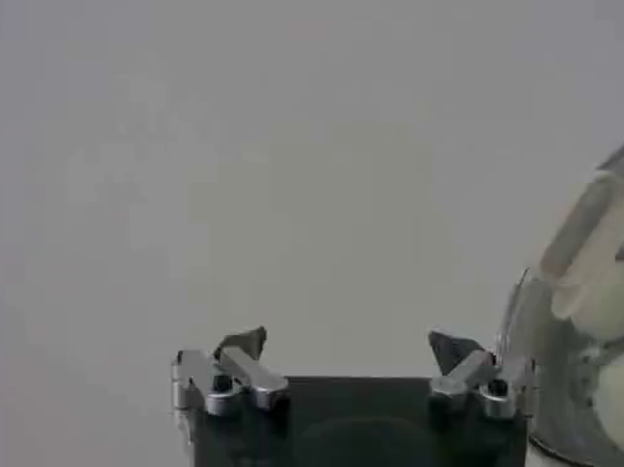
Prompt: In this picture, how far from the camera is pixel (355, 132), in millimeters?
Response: 610 mm

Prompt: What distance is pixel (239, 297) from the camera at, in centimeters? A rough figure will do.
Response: 62 cm

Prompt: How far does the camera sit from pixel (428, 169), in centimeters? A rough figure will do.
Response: 61 cm

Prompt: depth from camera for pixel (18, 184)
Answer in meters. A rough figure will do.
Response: 0.62 m

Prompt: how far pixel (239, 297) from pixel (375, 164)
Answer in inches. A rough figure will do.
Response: 11 in

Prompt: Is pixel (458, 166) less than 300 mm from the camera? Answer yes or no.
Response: No

